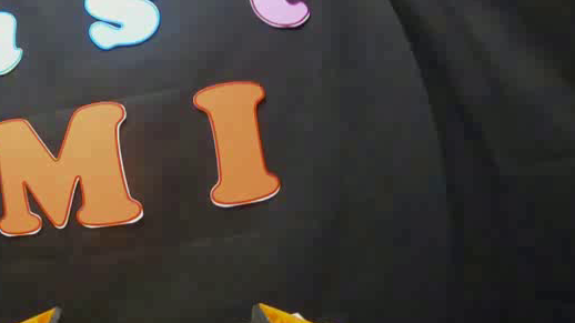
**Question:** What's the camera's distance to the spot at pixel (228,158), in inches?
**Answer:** approximately 32.8 in

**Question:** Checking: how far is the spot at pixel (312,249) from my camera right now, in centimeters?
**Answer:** approximately 86.7 cm

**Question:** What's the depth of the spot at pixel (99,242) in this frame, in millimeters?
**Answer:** approximately 725 mm

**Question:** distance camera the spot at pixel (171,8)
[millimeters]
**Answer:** approximately 837 mm

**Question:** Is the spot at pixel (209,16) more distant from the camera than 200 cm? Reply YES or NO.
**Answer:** NO

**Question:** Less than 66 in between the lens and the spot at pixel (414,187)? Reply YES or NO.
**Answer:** YES

